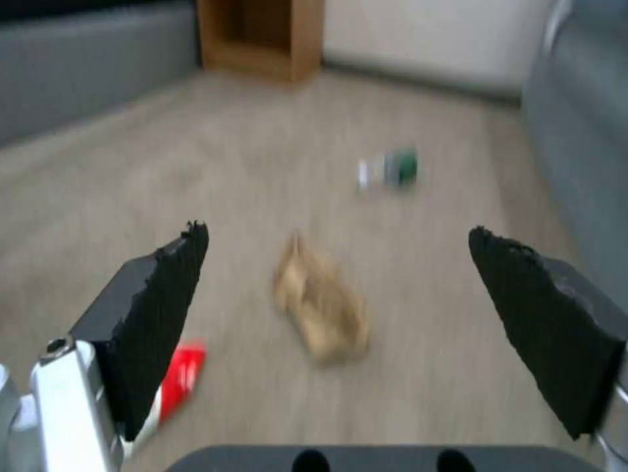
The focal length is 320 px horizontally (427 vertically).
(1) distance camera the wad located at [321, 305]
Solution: 43.9 cm
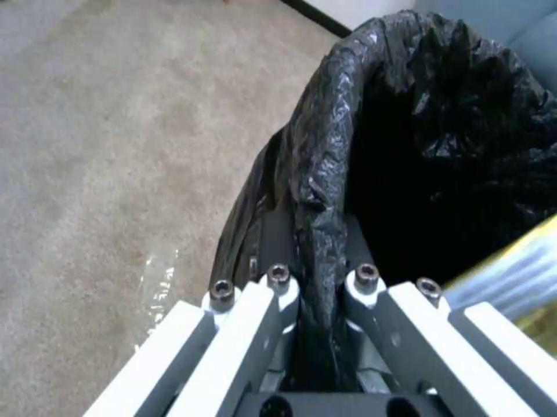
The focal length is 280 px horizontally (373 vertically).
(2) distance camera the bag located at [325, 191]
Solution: 10.4 cm
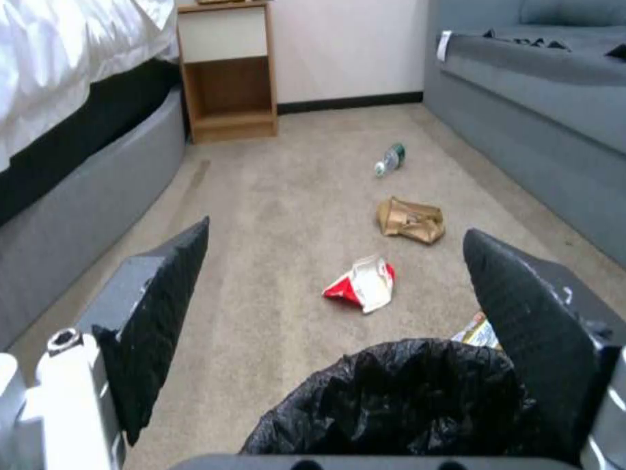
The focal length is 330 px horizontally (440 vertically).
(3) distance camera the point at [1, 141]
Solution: 53.8 cm
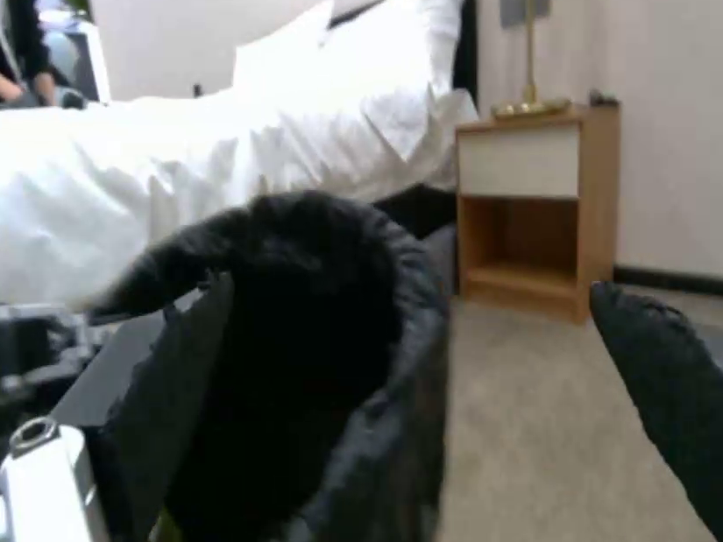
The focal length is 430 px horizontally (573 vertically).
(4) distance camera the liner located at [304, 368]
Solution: 36.9 cm
